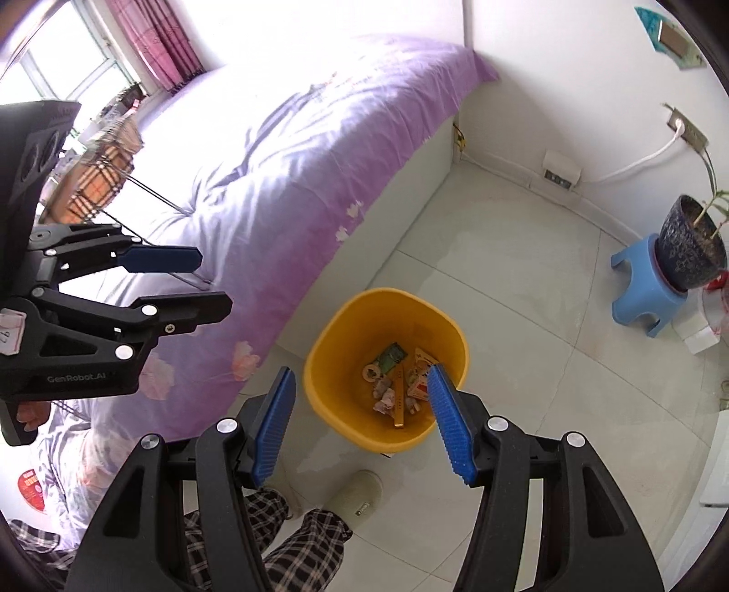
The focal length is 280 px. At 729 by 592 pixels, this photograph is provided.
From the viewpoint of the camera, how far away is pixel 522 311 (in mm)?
726

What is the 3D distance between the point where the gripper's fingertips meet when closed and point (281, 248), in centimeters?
32.2

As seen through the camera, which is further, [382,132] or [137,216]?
[137,216]

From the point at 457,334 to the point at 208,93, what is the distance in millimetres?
1518

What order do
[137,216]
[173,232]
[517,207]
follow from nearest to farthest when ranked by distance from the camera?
[173,232]
[137,216]
[517,207]

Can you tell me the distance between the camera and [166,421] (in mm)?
332

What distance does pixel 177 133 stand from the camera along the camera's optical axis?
2.531 ft

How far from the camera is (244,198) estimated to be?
1.342 feet

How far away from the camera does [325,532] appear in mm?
452

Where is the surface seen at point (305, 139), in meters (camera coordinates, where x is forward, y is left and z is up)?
(0.436, 0.104, 0.287)

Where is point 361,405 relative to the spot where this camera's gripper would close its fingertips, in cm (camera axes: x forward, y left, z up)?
(43.1, 0.5, -18.4)

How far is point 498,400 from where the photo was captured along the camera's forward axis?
64.6 cm

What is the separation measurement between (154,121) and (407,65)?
5.176ft

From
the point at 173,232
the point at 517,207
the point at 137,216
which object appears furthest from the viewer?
the point at 517,207

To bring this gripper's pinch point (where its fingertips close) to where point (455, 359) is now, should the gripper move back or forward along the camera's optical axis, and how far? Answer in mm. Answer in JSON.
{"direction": "forward", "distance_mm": 285}

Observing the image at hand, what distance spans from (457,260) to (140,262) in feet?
2.71

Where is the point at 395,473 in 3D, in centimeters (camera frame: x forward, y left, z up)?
(62.4, -8.1, -44.9)

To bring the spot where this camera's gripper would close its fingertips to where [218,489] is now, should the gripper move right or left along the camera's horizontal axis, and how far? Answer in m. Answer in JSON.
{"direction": "left", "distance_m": 0.037}

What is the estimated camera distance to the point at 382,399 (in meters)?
0.56

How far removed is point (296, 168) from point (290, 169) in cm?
1.1

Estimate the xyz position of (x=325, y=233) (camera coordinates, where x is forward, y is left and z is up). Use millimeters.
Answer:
(453, 63, 110)

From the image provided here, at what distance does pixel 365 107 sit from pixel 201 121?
711mm

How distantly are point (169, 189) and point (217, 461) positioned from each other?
2.513ft

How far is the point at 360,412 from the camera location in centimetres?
51.6

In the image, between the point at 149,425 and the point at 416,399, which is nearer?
the point at 149,425

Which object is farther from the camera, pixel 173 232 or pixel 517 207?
pixel 517 207

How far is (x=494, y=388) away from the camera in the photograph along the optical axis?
0.66m
